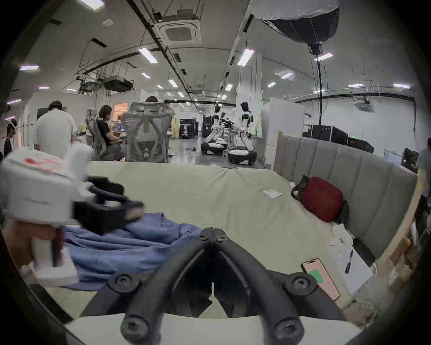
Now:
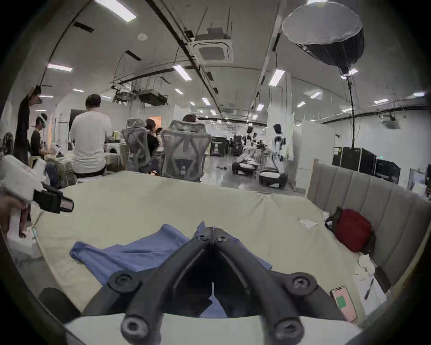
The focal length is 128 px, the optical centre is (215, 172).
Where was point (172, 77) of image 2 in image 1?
[138, 61]
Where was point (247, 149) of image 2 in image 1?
[215, 129]
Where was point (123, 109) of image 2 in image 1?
[88, 99]
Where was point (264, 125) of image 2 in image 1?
[233, 105]
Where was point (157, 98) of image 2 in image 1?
[123, 84]
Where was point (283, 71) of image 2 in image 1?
[252, 51]
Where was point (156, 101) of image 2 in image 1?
[122, 88]
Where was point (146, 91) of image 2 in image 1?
[111, 78]
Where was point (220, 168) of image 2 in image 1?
[189, 149]
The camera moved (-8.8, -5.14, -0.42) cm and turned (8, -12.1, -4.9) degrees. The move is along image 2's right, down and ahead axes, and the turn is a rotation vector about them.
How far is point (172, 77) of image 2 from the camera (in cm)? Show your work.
Match in image 1: (138, 61)
Lens distortion: too large to triangulate
Depth ~ 567.1 cm
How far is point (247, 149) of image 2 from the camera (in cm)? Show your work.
Match in image 1: (215, 129)
Lens distortion: small
Without the rotation = (215, 129) rotated by (-8, 12.1, 4.9) degrees = (245, 149)
Shift in x = 245 - 247 = -2 px, too small to triangulate
Depth ~ 372.7 cm
